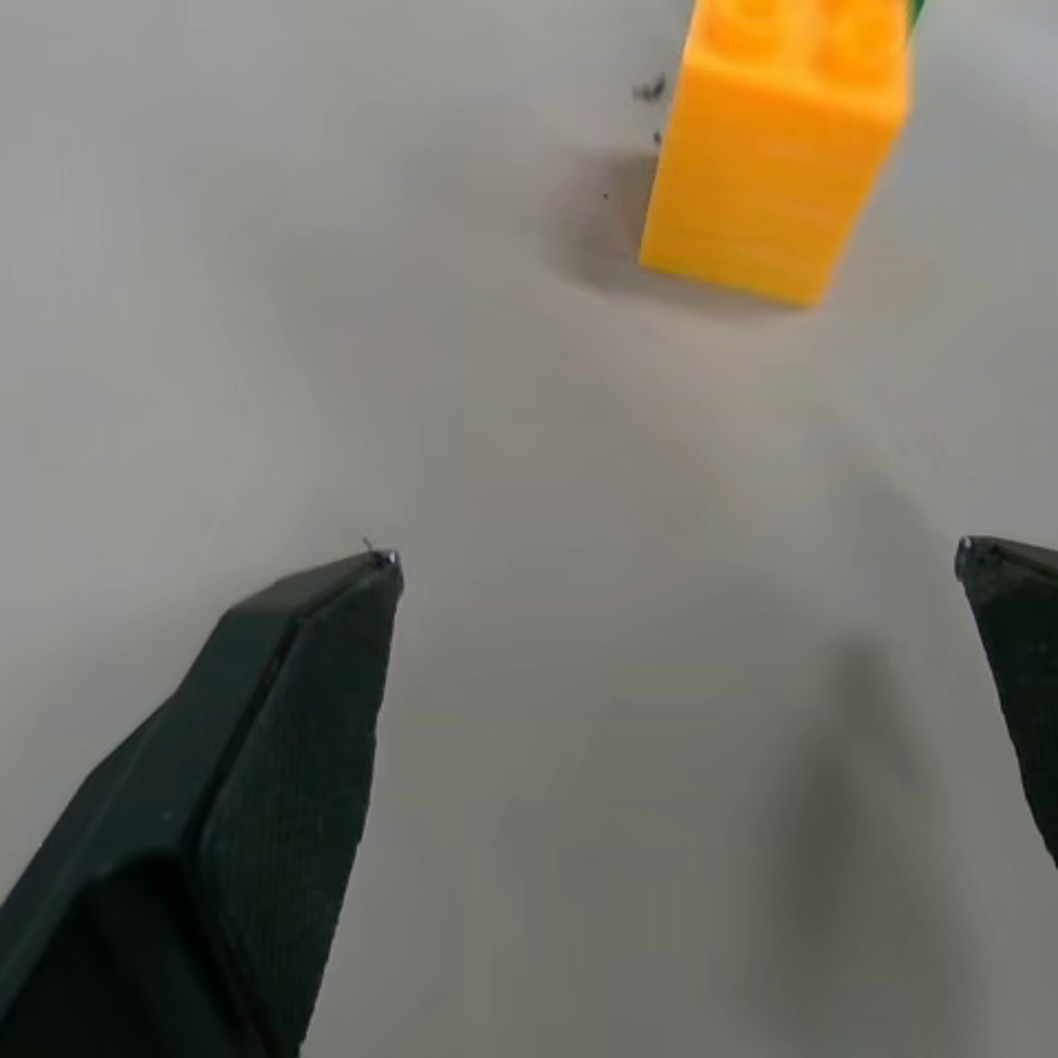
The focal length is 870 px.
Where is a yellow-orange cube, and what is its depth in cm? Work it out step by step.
Location: (794, 87)
Opposite edges: (673, 111), (883, 159)
Apparent span = √((883 - 673)² + (159 - 111)²) = 215 px
True span ≈ 3.1 cm
Distance = focal length × true span / apparent span = 870 × 3.1 / 215 = 12.5 cm
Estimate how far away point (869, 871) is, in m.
0.107
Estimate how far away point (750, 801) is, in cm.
11.1
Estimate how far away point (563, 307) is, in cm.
15.0
